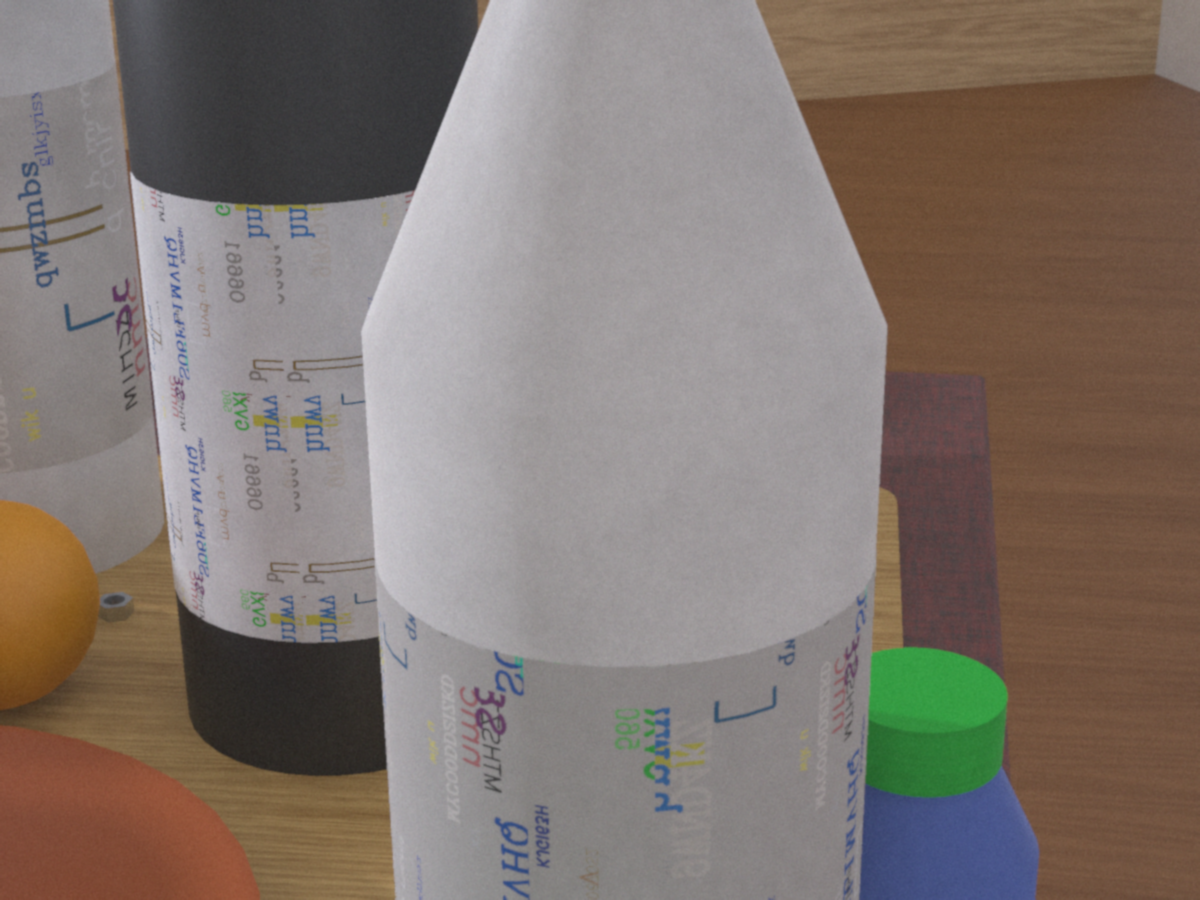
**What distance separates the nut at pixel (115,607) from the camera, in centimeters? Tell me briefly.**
Roughly 59.5 centimeters.

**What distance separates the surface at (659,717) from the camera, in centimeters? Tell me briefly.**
Roughly 26.8 centimeters.

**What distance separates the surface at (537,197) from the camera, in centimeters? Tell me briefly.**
Roughly 25.3 centimeters.

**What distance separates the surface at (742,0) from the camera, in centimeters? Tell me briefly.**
Roughly 26.0 centimeters.

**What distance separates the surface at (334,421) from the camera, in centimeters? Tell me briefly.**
Roughly 47.7 centimeters.

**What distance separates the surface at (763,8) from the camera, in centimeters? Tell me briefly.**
Roughly 423.0 centimeters.

